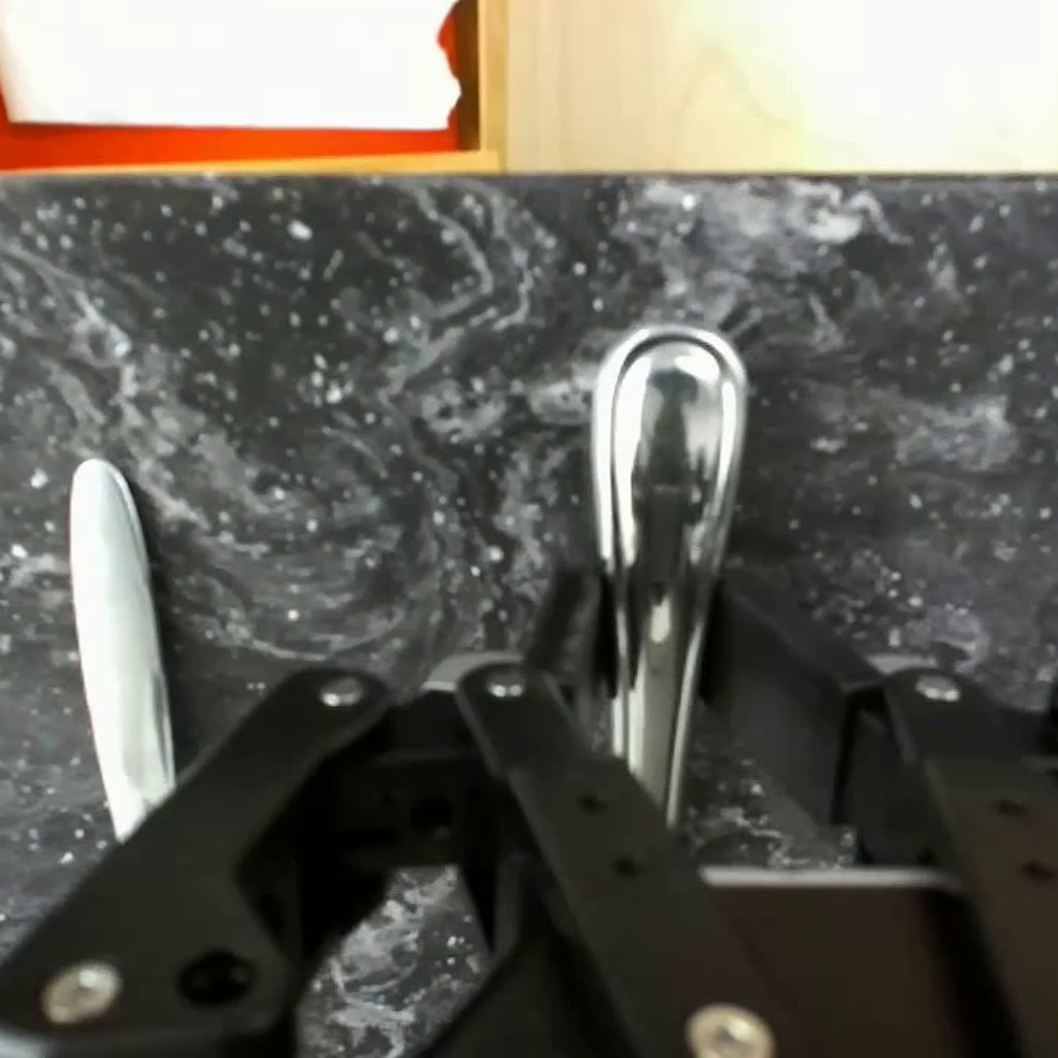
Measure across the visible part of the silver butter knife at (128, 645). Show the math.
True span: about 1.2 cm
Edge pixels: (80, 653), (159, 641)
Span in the image = sqrt((159 - 80)^2 + (653 - 641)^2) = 80 px
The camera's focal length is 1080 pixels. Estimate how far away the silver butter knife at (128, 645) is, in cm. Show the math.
Distance from the camera = focal length * true span / span in the image = 1080 * 1.2 / 80 = 16.2 cm
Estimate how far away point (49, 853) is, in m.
0.182
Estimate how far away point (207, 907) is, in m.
0.089
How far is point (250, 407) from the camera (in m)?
0.161
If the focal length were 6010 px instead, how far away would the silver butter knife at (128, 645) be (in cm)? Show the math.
Distance from the camera = focal length * true span / span in the image = 6010 * 1.2 / 80 = 90.2 cm
